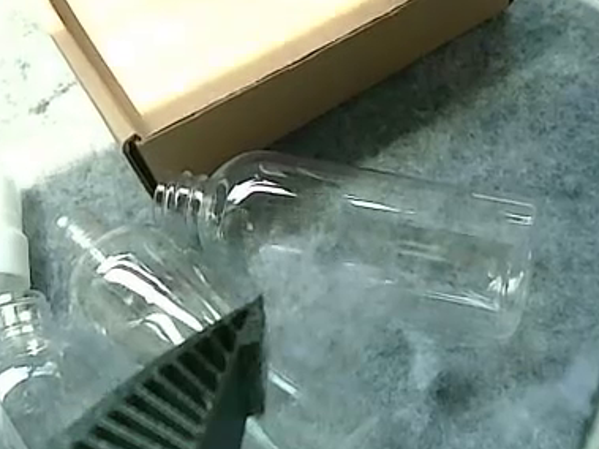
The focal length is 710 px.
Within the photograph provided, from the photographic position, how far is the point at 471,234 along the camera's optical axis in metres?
0.230

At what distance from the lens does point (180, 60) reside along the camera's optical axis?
0.875 feet

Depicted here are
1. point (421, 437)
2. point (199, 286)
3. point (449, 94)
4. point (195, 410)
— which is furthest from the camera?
point (449, 94)

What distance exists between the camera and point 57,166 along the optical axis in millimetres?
254

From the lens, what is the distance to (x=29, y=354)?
0.742 feet

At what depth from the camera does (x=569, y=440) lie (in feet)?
0.667

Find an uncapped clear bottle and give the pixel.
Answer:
[378, 234]

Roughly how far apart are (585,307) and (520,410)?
0.124 ft

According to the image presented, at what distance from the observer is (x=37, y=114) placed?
0.866 ft

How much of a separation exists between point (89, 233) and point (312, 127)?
85 mm

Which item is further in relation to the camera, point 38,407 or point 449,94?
point 449,94

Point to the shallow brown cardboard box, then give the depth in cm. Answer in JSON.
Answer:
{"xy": [315, 94], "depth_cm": 23.4}

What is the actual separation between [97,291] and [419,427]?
110 mm

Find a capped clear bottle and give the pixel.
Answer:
[16, 377]

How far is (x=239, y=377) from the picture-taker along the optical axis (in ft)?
0.397

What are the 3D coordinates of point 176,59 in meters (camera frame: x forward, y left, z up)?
(0.267, 0.046, 0.062)

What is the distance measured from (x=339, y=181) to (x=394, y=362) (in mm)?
64

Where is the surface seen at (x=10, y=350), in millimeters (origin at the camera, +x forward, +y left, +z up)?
(227, 93, -40)

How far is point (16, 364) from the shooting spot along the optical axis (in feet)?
0.739

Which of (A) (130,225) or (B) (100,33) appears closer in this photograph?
(A) (130,225)
